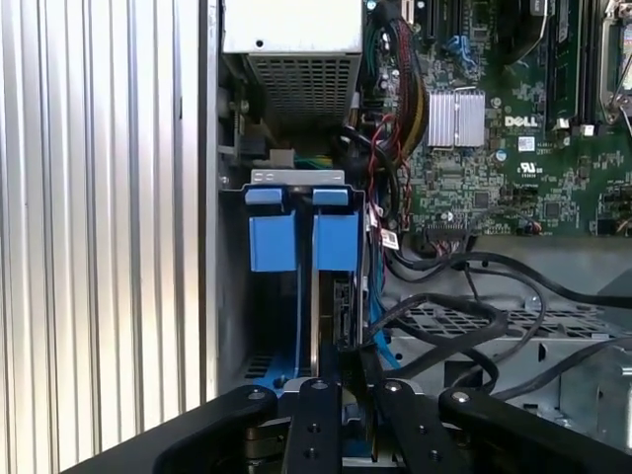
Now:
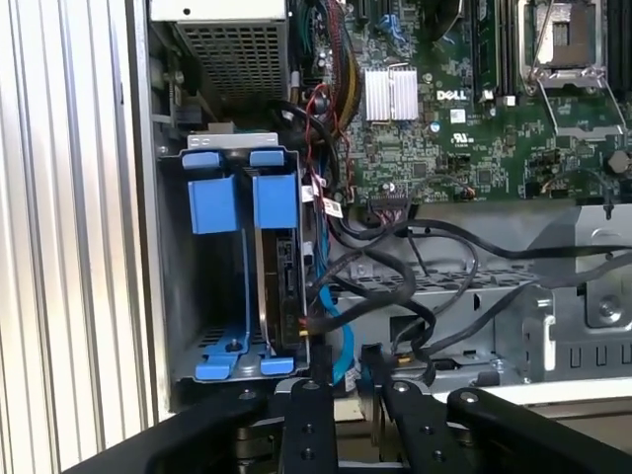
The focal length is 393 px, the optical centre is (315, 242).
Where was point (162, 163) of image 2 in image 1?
[224, 195]
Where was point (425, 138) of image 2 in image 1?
[489, 166]
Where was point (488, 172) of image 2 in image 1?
[556, 205]
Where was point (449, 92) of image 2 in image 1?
[519, 118]
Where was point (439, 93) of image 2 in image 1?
[508, 119]
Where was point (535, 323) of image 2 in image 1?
[614, 388]
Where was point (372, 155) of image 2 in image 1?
[431, 182]
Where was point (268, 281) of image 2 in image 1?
[322, 325]
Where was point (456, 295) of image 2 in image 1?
[520, 344]
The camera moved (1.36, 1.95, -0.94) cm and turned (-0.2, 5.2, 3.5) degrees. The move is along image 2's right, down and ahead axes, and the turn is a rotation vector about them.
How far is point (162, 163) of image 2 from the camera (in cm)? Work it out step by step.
In image 1: (224, 195)
Lens distortion: small
Without the rotation = (224, 195) rotated by (0.2, -5.2, -3.5) degrees = (183, 199)
Shift in y = 199 - 163 = 36 px
Pixels from centre = 199 - 242 = -43 px
Depth = (focal length · move down - pixels from centre · move ahead) / shift = (393 · 1.95 - (-43) · (-0.94)) / 36 = (766.35 - 40.42) / 36 = 725.93 / 36 = 20.2 cm
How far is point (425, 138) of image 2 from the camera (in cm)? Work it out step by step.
In image 1: (489, 166)
Lens distortion: small
Without the rotation = (489, 166) rotated by (0.2, -5.2, -3.5) degrees = (443, 158)
Shift in y = 158 - 138 = 20 px
Pixels from centre = 158 - 242 = -84 px
Depth = (focal length · move down - pixels from centre · move ahead) / shift = (393 · 1.95 - (-84) · (-0.94)) / 20 = (766.35 - 78.96) / 20 = 687.39 / 20 = 34.4 cm
